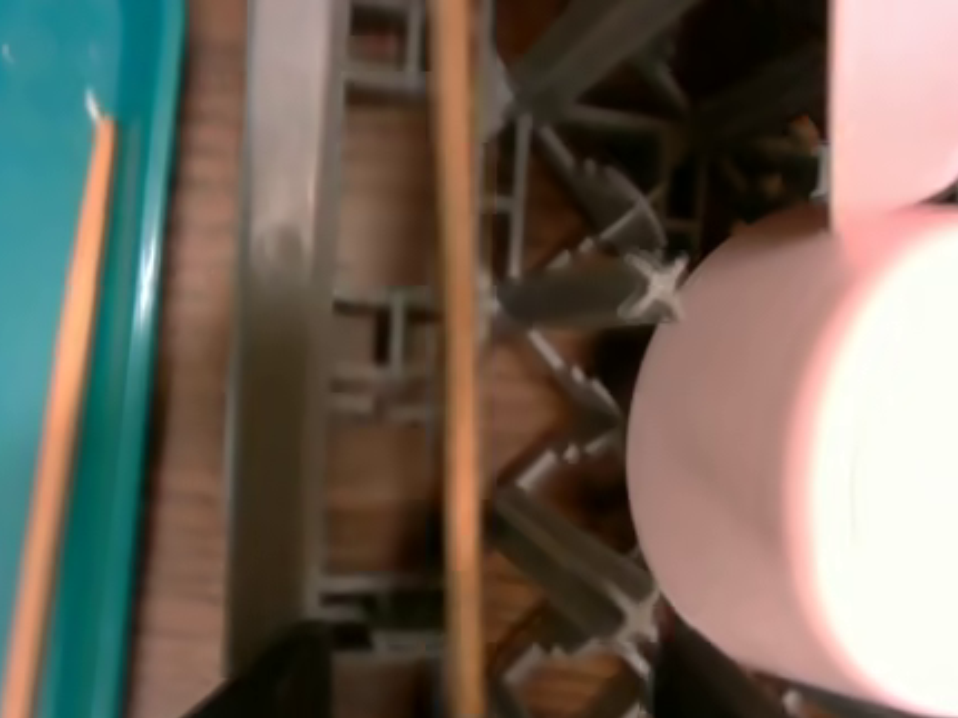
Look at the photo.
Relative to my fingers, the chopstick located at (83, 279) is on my left.
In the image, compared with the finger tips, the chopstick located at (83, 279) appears higher.
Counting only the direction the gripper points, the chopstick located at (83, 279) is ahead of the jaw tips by 3.5 inches.
